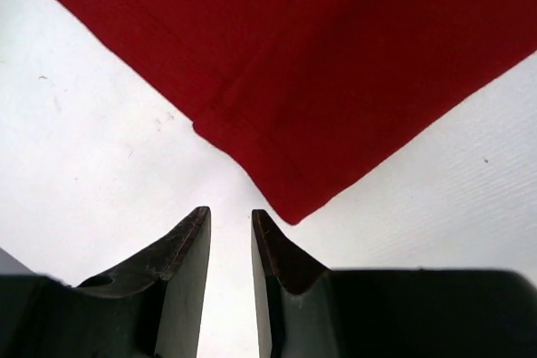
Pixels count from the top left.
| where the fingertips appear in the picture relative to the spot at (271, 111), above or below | below |
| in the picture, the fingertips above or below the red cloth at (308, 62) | below |
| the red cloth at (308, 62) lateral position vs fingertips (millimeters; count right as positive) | 36 |
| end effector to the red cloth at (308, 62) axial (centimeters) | 6.8 |
